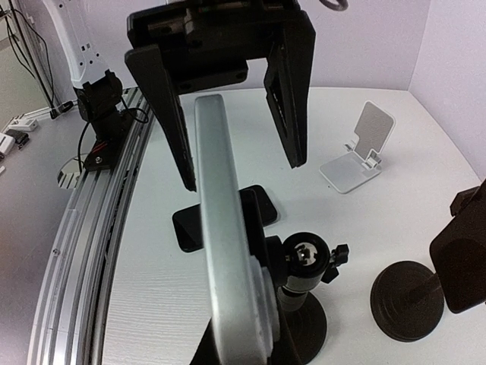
Question: Side offset from my fingertips to the white stand at <346, 172>? (in inches) Just the number. Positive means right.
Answer: +7.5

Question: Determine the axial distance between the fingertips and the white stand at <346, 172>. (in inches) Just the number.
Answer: 12.7

